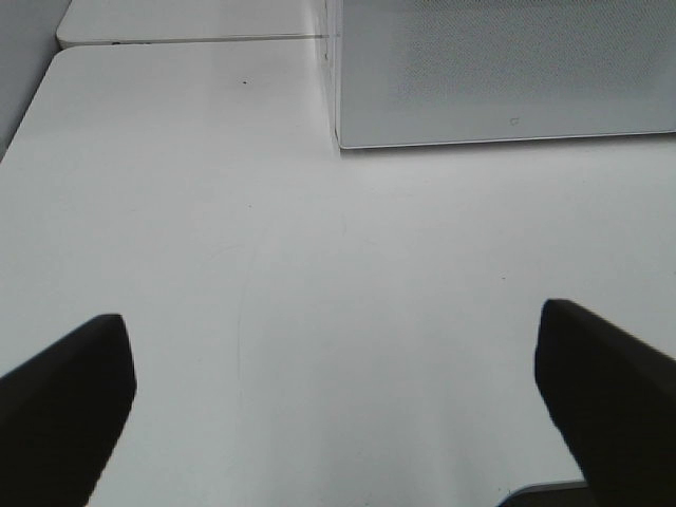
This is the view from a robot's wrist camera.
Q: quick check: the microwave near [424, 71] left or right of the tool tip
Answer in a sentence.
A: For alignment with the microwave near [424, 71], the direction of travel is right.
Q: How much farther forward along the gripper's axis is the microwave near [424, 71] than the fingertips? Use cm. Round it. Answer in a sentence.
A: Along the gripper's pointing direction, the microwave near [424, 71] lies ahead of the fingertips by 39 centimeters.
